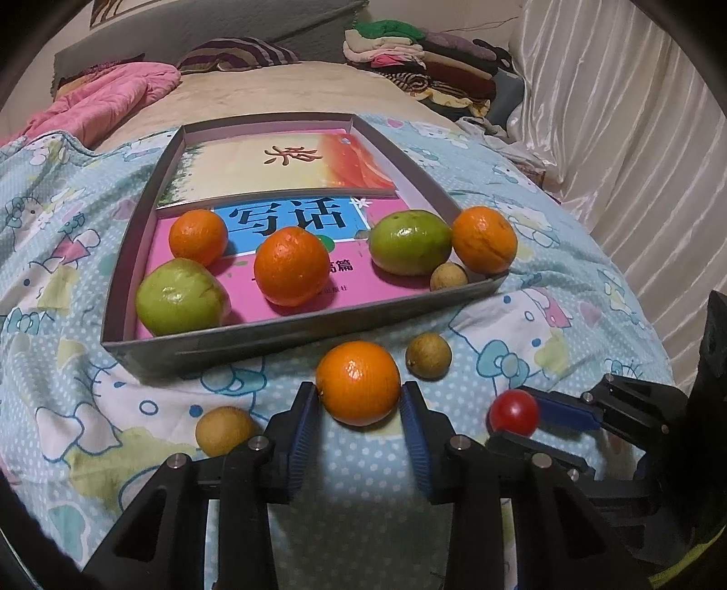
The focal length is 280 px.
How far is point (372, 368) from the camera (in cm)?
11.1
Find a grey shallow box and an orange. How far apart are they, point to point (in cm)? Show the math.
Grey shallow box: pixel (157, 357), depth ≈ 9.8 cm
Orange: pixel (357, 377), depth ≈ 10.8 cm
Offset across the image ≈ 8.8 cm
Depth offset = 10.8 - 9.8 = 1.0 cm
Straight-line distance = √(offset across the image² + depth offset²) = √(8.8² + 1.0²) = 8.9 cm
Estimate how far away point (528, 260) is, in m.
0.207
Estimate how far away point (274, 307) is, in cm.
14.6
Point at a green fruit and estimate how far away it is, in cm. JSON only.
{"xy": [410, 242], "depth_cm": 15.2}
